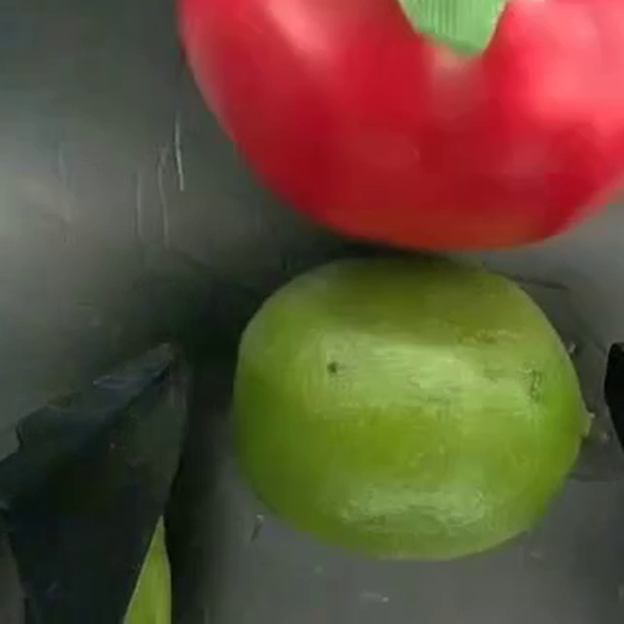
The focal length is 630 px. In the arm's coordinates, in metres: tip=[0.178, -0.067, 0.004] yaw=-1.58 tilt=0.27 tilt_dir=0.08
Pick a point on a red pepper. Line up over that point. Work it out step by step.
Red pepper: at (446, 140)
Spot straight below the gripper: (416, 381)
Error right in the image ≈ 0.000 m
Error up in the image ≈ 0.036 m
Image right, in the arm's axes = (cos(yaw), sin(yaw)) = (cos(-1.58), sin(-1.58)) = (-0.009, -1.000)
Image up, in the arm's axes = (-sin(yaw), cos(yaw)) = (1.000, -0.009)
Move = error right * image right + error up * image up = 0.000 * (-0.009, -1.000) + 0.036 * (1.000, -0.009) = (0.036, 0.000) m
Goal = tip + move = (0.178, -0.067) + (0.036, 0.000) = (0.214, -0.067) m
Distance to move = sqrt(0.036^2 + 0.000^2) = 0.036 m
Lined up already (within 0.02 m)? 0.036 >= 0.02, so no
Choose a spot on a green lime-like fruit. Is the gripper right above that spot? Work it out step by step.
Green lime-like fruit: at (411, 411)
Spot straight below the gripper: (416, 381)
Error right in the image ≈ -0.003 m
Error up in the image ≈ 0.002 m
Image right, in the arm's axes = (cos(yaw), sin(yaw)) = (cos(-1.58), sin(-1.58)) = (-0.009, -1.000)
Image up, in the arm's axes = (-sin(yaw), cos(yaw)) = (1.000, -0.009)
Move = error right * image right + error up * image up = -0.003 * (-0.009, -1.000) + 0.002 * (1.000, -0.009) = (0.002, 0.003) m
Goal = tip + move = (0.178, -0.067) + (0.002, 0.003) = (0.180, -0.064) m
Distance to move = sqrt(0.002^2 + 0.003^2) = 0.004 m
Lined up (within 0.02 m)? 0.004 < 0.02, so yes
